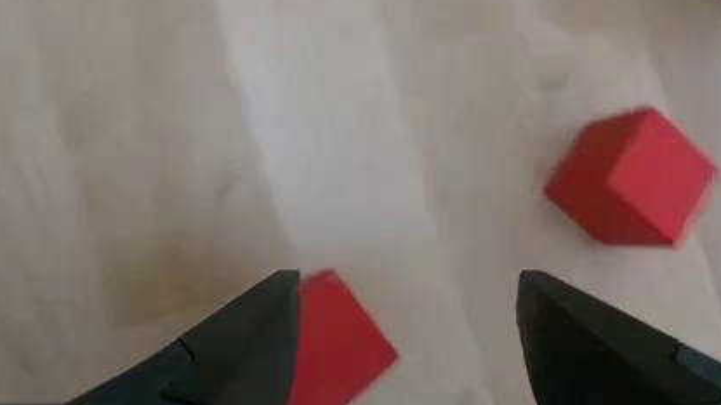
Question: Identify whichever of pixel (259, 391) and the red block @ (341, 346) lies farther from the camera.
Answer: the red block @ (341, 346)

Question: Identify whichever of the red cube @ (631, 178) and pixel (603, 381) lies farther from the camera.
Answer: the red cube @ (631, 178)

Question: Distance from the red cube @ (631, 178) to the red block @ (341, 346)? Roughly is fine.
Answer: Just about 92 millimetres.

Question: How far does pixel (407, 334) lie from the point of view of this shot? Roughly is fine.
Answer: 166 millimetres from the camera.

